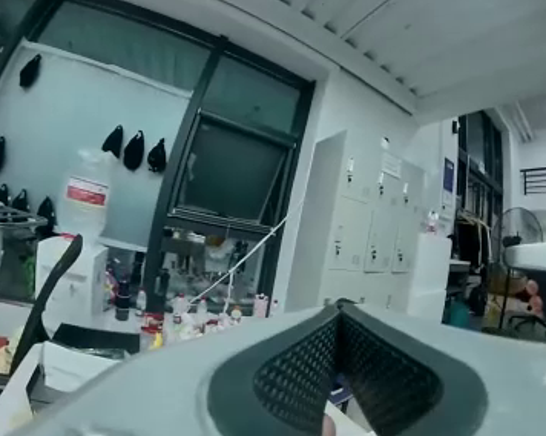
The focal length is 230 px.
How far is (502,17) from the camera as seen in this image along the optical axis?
2.522ft

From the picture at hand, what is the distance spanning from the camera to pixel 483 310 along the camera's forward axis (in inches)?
91.78

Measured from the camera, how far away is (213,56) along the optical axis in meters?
1.729

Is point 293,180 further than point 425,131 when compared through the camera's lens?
No

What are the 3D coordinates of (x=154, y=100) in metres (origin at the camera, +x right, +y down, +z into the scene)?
(-0.984, -0.883, 1.710)

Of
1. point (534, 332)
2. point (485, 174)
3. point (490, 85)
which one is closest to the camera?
point (490, 85)

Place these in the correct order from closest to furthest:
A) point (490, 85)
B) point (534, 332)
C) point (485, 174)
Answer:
point (490, 85) → point (534, 332) → point (485, 174)

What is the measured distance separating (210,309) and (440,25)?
2.974 metres

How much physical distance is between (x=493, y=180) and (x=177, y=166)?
619.6cm

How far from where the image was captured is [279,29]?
1.602 meters

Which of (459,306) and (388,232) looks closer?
(388,232)

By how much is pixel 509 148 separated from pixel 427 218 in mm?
5677

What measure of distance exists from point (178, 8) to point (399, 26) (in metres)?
1.862

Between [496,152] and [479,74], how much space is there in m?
4.695

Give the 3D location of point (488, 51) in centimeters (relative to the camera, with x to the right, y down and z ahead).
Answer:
(176.6, -145.1, 111.2)

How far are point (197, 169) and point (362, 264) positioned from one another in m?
1.517

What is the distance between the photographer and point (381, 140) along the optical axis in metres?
1.491

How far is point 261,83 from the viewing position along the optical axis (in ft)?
6.790

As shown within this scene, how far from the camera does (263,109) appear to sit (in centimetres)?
211.0

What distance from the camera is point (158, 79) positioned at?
1.740 meters

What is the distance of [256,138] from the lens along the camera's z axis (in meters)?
1.991

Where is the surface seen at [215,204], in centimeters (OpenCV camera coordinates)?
(-50.9, -11.0, 211.5)

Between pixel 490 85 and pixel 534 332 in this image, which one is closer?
pixel 490 85
